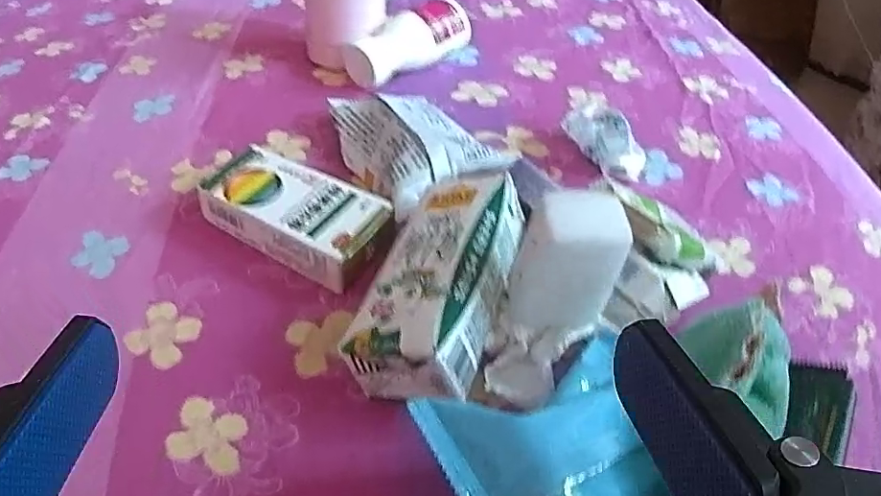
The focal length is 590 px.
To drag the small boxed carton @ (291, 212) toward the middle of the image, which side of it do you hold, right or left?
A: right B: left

A: right

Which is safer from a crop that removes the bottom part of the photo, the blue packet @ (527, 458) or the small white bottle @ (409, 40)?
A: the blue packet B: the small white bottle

B: the small white bottle

